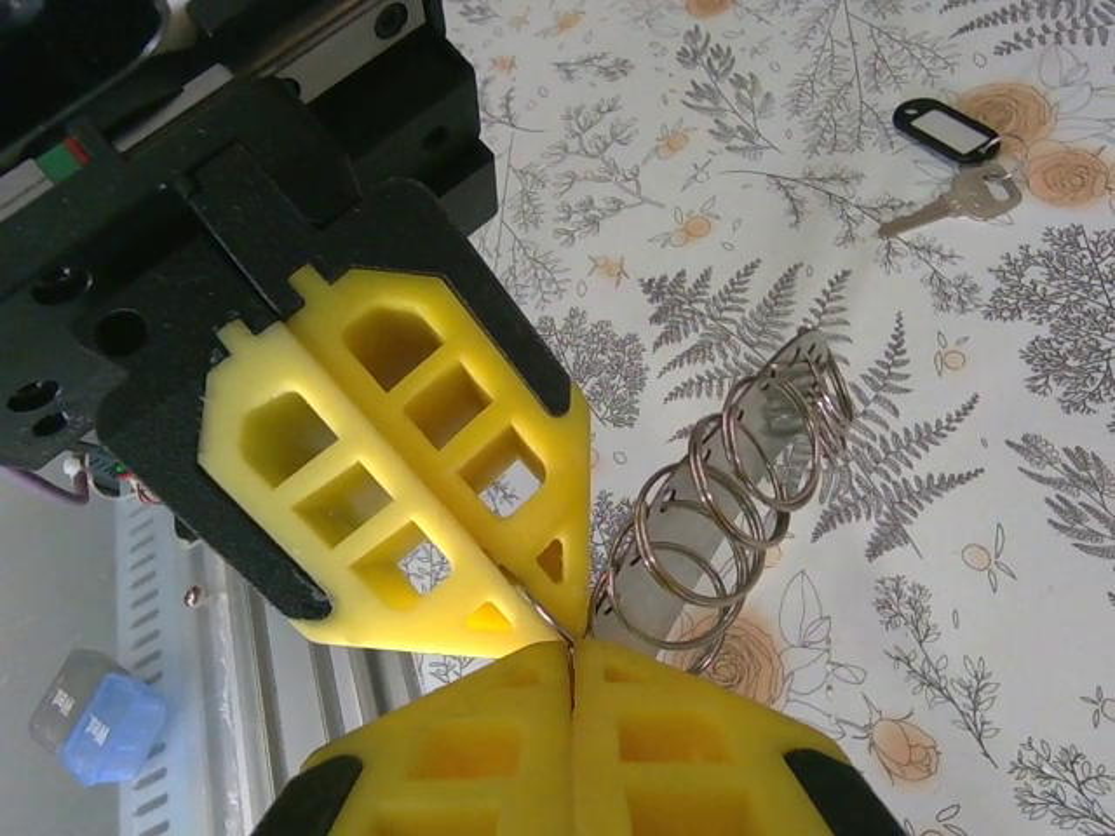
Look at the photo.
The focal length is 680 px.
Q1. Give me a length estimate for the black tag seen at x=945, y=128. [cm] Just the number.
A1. 4.8

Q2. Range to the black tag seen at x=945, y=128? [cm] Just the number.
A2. 28.7

